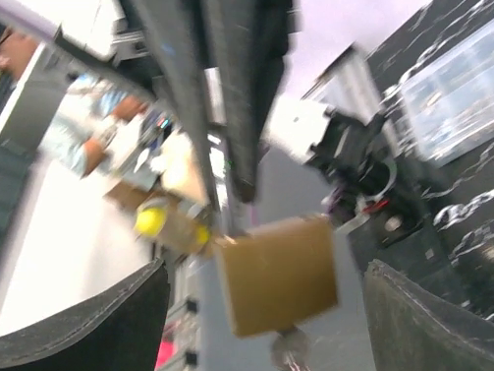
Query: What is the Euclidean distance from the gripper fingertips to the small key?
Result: Around 1.1 inches.
